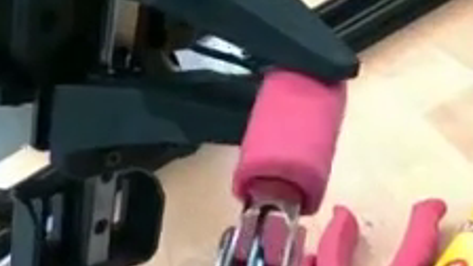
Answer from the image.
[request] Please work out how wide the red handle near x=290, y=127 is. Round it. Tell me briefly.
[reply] Somewhere near 2 centimeters.
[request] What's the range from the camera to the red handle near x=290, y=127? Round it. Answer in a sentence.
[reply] The red handle near x=290, y=127 sits about 14 centimeters away.
